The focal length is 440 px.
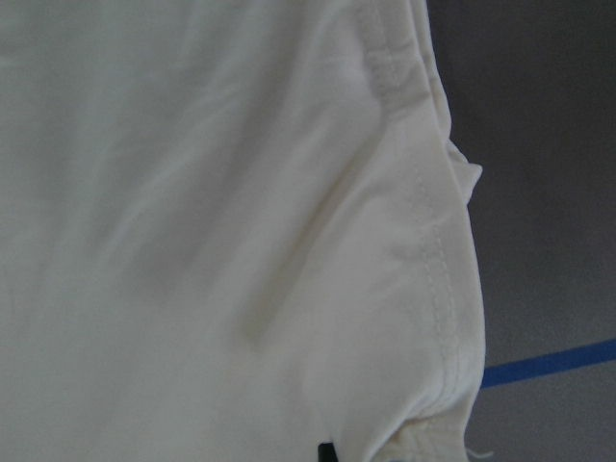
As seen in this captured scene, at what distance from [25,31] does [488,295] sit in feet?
0.828

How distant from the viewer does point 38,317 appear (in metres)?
0.237

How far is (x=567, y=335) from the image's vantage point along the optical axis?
0.220 m

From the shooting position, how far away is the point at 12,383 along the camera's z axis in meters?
0.248

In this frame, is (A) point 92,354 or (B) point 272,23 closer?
(B) point 272,23

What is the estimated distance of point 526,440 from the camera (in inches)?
9.14

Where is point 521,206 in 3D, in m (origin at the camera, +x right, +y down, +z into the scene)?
(0.100, -0.011, 0.209)

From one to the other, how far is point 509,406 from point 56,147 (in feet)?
0.858

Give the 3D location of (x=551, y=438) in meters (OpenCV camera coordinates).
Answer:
(0.126, 0.109, 0.231)

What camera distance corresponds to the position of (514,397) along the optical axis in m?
0.228

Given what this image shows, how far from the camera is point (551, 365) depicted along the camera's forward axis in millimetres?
223

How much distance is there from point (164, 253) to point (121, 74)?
86 mm

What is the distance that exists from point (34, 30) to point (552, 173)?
0.814ft

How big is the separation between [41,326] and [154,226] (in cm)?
8.9

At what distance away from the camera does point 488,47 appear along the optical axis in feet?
0.641

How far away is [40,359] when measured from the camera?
0.243 metres

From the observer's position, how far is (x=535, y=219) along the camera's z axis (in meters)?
0.210

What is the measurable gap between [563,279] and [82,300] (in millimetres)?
241

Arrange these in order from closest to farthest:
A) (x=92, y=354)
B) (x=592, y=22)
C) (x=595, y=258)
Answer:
(x=592, y=22) → (x=595, y=258) → (x=92, y=354)

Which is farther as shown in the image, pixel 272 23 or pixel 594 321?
pixel 594 321

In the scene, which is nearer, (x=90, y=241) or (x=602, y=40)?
(x=602, y=40)

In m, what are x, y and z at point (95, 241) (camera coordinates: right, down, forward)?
(-0.106, 0.006, 0.222)

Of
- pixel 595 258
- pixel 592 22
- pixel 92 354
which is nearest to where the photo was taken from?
pixel 592 22
